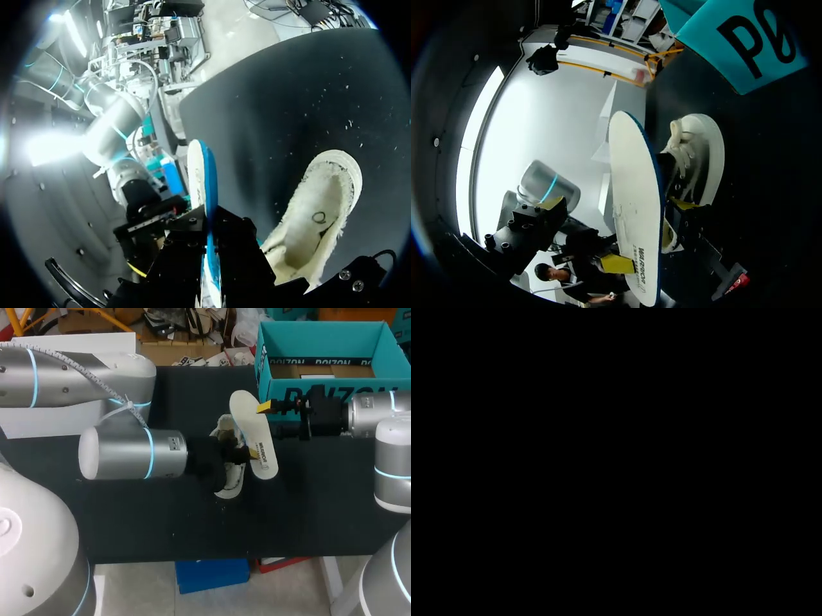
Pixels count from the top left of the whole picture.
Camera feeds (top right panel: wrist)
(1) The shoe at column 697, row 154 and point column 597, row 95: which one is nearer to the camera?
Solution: The shoe at column 697, row 154
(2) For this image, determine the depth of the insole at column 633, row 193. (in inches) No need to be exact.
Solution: 5 inches
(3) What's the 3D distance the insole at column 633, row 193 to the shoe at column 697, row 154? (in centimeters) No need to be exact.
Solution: 12 centimeters
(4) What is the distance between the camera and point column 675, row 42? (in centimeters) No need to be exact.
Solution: 139 centimeters
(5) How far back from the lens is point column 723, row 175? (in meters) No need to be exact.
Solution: 0.17 meters
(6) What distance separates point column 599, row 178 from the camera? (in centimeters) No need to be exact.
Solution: 169 centimeters
